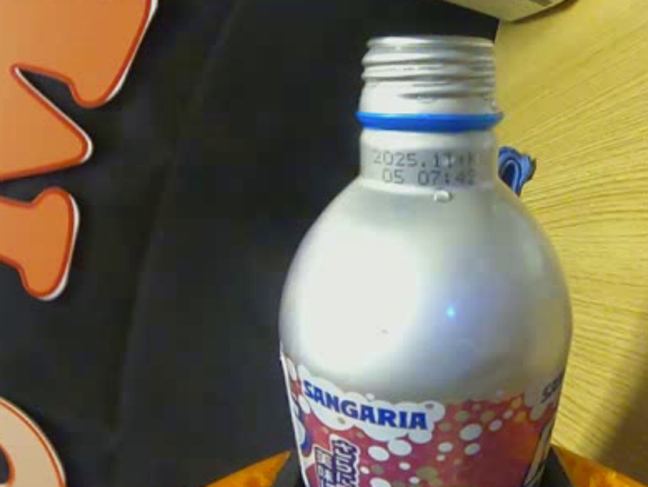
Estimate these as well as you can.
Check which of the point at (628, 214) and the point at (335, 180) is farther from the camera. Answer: the point at (335, 180)
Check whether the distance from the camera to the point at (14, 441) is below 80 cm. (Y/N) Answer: Y
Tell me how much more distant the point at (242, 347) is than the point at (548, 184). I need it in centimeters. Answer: about 20.1 cm
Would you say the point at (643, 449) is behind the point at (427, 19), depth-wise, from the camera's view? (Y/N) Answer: N
